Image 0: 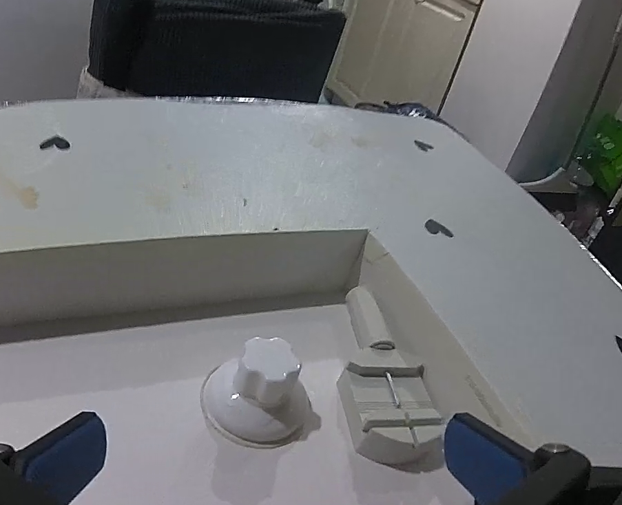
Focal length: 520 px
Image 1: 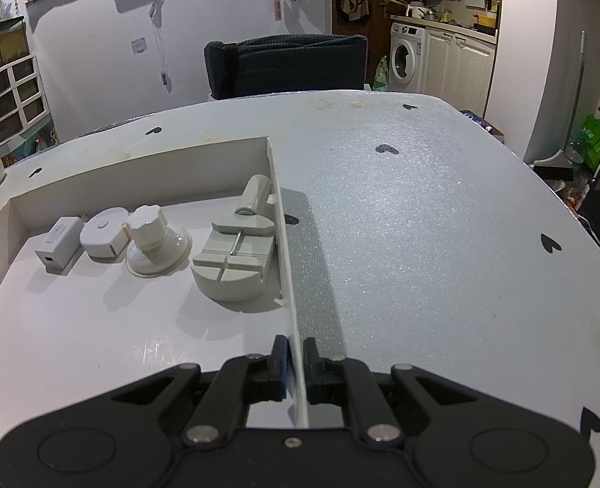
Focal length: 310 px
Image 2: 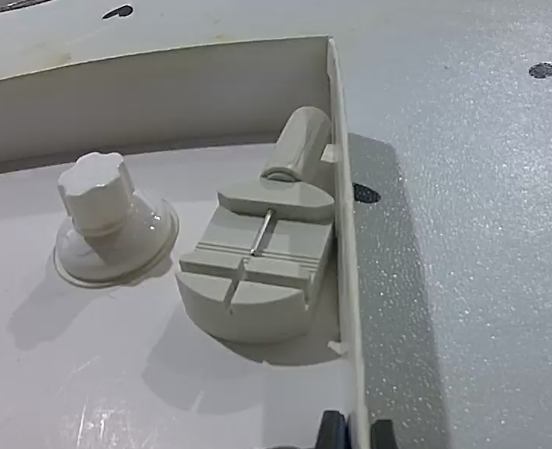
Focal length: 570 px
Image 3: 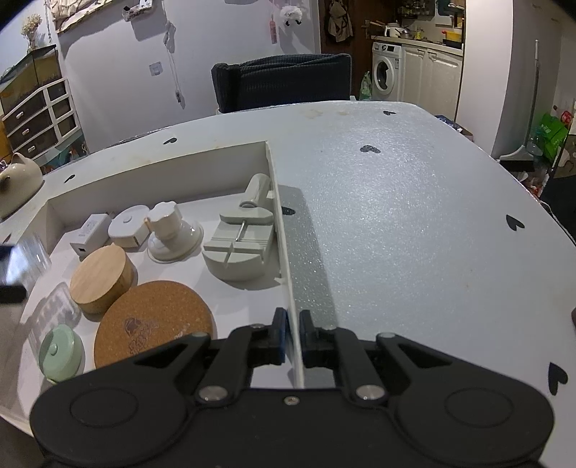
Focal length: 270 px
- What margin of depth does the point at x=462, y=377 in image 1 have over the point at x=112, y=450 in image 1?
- Close to 10.5 centimeters.
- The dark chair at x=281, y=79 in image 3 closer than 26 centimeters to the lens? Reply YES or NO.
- NO
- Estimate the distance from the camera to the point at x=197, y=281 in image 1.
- About 18.8 centimeters.
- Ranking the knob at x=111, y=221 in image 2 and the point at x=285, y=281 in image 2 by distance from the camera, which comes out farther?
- The knob at x=111, y=221 in image 2 is the farther one.
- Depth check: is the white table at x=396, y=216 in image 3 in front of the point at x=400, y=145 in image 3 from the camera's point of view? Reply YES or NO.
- YES
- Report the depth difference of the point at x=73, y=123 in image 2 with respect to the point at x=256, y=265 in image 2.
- Estimated 9.9 centimeters.
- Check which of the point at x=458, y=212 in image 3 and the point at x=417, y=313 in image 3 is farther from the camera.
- I think the point at x=458, y=212 in image 3.
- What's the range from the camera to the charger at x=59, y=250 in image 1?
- Roughly 20.7 centimeters from the viewpoint.
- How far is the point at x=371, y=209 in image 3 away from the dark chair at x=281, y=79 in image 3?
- approx 52.8 centimeters
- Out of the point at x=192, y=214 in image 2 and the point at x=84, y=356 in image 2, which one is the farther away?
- The point at x=192, y=214 in image 2 is further.
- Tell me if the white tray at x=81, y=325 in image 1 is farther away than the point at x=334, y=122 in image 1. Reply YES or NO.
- NO
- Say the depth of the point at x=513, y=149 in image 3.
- Approximately 114.6 centimeters.
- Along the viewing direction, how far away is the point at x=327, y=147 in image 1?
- Roughly 34.4 centimeters.
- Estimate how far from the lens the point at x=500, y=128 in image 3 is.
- Close to 107.5 centimeters.
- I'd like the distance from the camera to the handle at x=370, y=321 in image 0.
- The handle at x=370, y=321 in image 0 sits about 29.3 centimeters away.
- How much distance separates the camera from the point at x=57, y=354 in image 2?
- Around 19.7 centimeters.
